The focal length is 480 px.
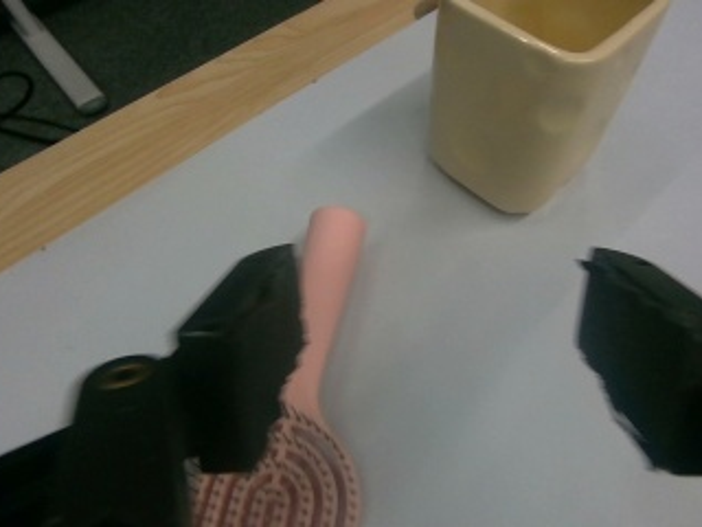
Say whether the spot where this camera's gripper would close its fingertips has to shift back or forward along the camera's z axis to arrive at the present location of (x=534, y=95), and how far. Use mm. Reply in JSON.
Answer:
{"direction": "forward", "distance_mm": 84}

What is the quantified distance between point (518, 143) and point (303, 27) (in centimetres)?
26.4

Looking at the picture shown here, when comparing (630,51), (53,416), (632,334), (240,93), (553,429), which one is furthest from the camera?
(240,93)

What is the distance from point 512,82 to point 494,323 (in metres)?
0.119

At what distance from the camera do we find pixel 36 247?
29.9 cm

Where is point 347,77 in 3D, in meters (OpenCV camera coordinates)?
(-0.002, -0.133, 0.343)

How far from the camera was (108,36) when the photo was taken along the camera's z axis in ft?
4.652

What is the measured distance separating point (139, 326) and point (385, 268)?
132 millimetres

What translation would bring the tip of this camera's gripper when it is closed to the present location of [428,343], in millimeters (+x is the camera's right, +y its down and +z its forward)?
(19, 33, 129)

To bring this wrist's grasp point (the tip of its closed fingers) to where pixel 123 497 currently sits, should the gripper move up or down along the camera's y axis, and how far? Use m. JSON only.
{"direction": "down", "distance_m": 0.017}

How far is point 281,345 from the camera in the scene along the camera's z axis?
3.51 inches

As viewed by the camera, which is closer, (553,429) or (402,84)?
(553,429)

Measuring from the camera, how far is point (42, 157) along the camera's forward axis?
1.146 feet

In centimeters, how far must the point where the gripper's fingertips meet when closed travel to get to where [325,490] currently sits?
12.9

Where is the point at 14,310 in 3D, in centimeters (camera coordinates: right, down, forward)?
(-17.7, 2.5, 26.9)

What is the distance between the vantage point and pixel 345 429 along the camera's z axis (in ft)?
0.735

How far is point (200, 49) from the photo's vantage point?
136.7cm

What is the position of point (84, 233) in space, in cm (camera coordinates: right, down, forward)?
(-15.3, -1.7, 29.1)

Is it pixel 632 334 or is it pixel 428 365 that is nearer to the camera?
pixel 632 334

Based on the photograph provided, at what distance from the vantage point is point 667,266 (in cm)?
25.1

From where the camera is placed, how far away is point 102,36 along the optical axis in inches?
55.87

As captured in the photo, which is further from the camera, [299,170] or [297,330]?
[299,170]

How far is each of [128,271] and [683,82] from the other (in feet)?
1.280

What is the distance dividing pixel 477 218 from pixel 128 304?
199mm

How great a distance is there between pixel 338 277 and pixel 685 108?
274mm

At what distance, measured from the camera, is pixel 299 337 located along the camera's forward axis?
0.099 metres

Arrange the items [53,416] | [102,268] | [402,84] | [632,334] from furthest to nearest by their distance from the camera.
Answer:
[402,84], [102,268], [53,416], [632,334]
